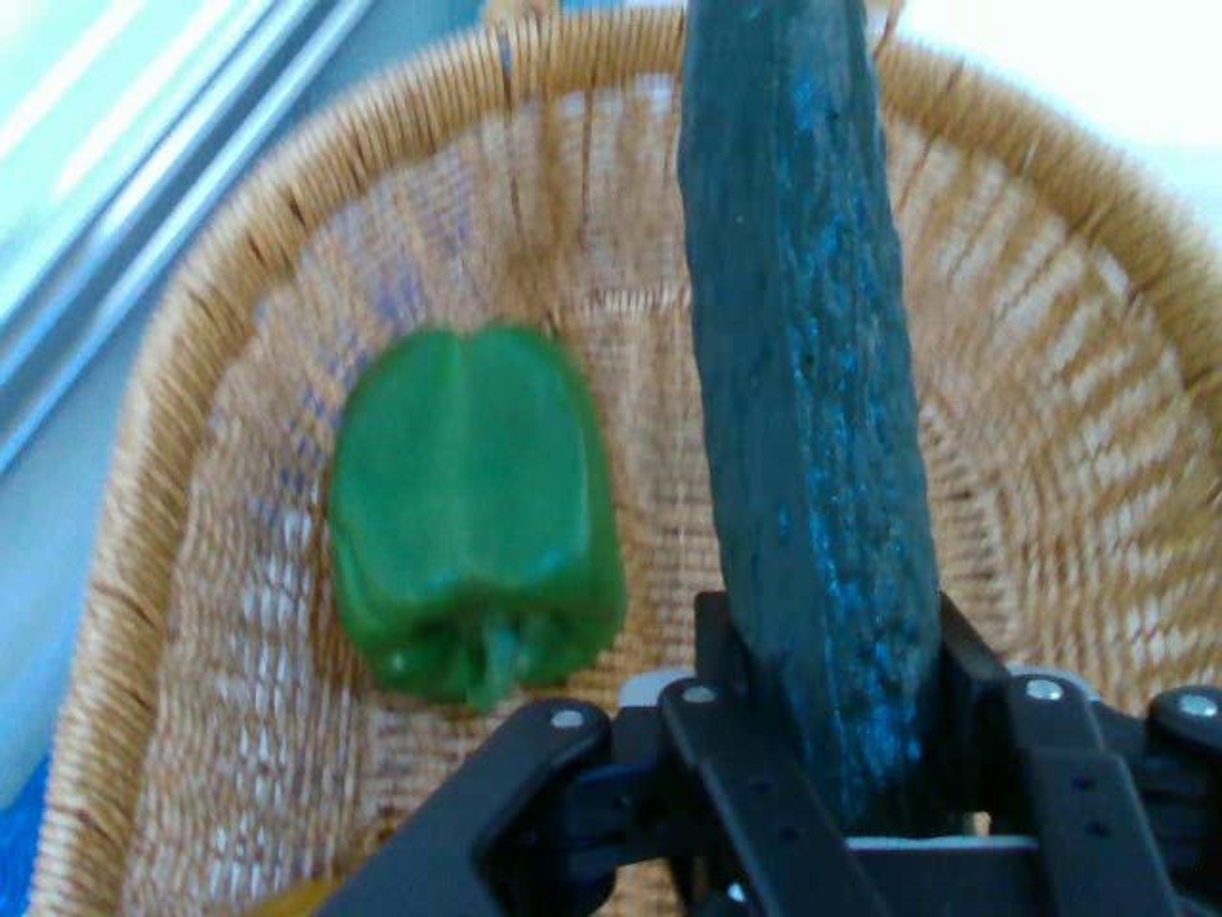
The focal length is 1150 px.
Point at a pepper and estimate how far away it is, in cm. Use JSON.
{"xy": [474, 512], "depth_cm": 25.4}
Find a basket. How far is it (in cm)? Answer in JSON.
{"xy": [1072, 289], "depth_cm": 30.8}
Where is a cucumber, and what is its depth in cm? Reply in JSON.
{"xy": [814, 383], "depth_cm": 14.5}
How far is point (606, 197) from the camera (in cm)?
33.8
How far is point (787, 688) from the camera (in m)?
0.145
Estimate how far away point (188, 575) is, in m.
0.270
